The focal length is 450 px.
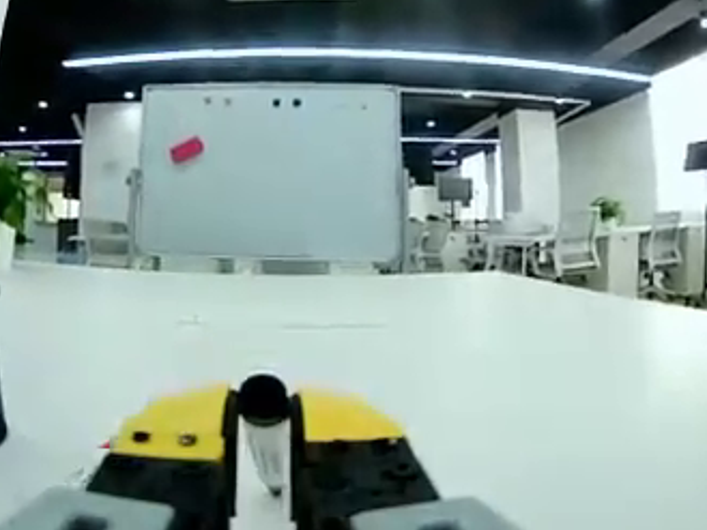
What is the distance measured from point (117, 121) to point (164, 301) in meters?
4.863

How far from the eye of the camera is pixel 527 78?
5.320 m

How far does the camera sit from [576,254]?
3.663m

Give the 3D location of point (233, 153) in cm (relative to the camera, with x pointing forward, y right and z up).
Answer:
(140.9, -39.0, 36.2)

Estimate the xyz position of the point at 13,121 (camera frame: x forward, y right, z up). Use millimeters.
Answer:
(4349, -4277, 1672)

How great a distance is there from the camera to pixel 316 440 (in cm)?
8.9

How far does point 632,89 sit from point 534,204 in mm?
2248

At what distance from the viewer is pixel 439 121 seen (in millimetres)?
6064

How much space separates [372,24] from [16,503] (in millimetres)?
4503

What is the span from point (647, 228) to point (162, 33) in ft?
17.083

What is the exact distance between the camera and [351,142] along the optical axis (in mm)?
1451

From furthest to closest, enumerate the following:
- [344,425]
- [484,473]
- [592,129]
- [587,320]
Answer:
1. [592,129]
2. [587,320]
3. [484,473]
4. [344,425]

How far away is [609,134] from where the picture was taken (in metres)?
5.627

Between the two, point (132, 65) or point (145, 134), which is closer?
point (145, 134)

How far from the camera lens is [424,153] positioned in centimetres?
606.4

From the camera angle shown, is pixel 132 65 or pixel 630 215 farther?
pixel 630 215

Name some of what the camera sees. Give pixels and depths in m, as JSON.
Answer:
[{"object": "black-capped pen", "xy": [263, 432], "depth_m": 0.121}, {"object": "whiteboard", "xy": [267, 172], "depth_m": 1.431}]

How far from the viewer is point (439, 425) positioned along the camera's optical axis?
0.305 metres
